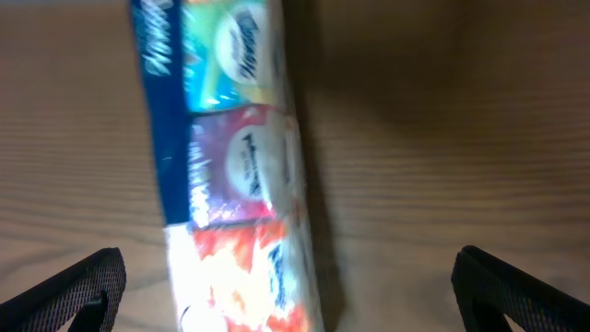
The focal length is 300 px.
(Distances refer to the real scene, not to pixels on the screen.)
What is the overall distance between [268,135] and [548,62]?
0.556 ft

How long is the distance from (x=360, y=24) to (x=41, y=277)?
293mm

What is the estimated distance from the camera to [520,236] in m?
0.183

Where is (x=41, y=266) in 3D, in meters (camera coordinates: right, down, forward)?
(-0.190, 0.077, 0.225)

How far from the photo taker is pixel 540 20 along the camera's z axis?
17.0 cm

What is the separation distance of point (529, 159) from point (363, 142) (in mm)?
99

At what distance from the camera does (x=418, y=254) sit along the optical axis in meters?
0.192

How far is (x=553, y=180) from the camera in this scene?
0.584ft

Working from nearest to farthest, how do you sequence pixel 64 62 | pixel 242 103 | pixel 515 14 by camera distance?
pixel 242 103 < pixel 515 14 < pixel 64 62

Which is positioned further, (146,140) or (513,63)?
(146,140)

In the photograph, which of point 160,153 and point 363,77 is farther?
point 363,77

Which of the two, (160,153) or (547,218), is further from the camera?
(547,218)

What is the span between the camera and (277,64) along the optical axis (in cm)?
13.8

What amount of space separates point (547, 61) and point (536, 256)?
118mm

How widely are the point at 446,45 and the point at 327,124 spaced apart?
85 millimetres

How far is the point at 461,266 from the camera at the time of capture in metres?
0.087

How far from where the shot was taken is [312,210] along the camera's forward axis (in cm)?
19.6

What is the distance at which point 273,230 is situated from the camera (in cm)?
13.7

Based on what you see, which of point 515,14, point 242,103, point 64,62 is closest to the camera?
point 242,103

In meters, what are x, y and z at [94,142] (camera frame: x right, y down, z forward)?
(-0.140, -0.016, 0.210)

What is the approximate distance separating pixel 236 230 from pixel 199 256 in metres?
0.023

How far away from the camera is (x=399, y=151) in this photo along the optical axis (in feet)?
0.612

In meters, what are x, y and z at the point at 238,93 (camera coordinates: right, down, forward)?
(-0.024, -0.032, 0.134)
